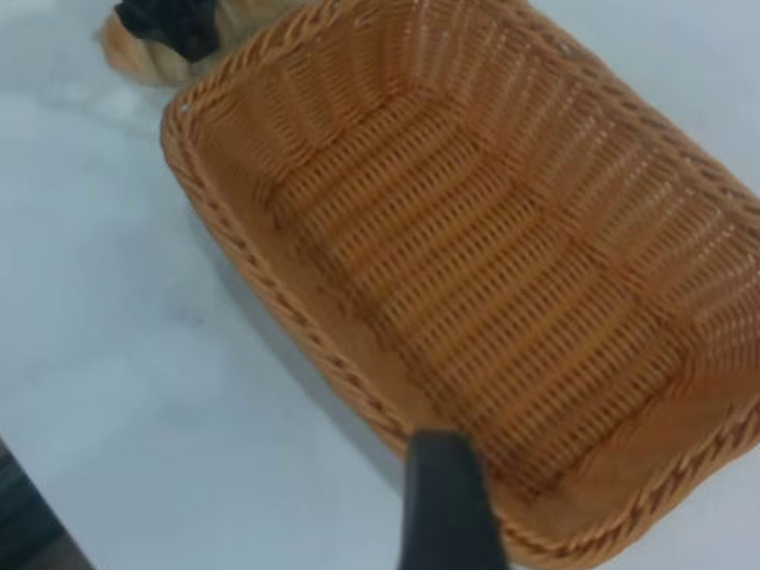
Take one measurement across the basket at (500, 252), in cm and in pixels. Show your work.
Real size ~ 28.2 cm
Opposite edges: (282, 20), (714, 469)
Apparent size = sqrt((714 - 282)**2 + (469 - 20)**2) = 623 px
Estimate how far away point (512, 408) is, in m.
0.476
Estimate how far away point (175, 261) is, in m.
0.533
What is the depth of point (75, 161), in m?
0.563
